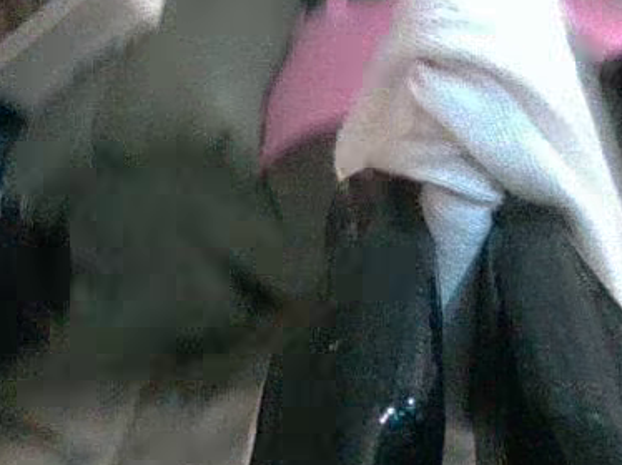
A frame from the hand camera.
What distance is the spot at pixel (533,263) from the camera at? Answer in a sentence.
In this image, the depth of the spot at pixel (533,263) is roughly 6.9 centimetres.
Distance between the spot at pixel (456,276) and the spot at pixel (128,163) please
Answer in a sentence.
A string stretched from the spot at pixel (456,276) to the spot at pixel (128,163) would measure 92.8 centimetres.
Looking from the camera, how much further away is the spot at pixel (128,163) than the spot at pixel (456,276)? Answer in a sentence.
The front-to-back separation from the spot at pixel (456,276) back to the spot at pixel (128,163) is 88.3 centimetres.
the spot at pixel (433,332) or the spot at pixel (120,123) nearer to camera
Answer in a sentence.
Of the spot at pixel (433,332) and the spot at pixel (120,123), nearest the camera position is the spot at pixel (433,332).
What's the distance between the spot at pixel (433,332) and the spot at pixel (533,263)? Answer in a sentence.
The Euclidean distance from the spot at pixel (433,332) to the spot at pixel (533,263) measures 1.4 centimetres.
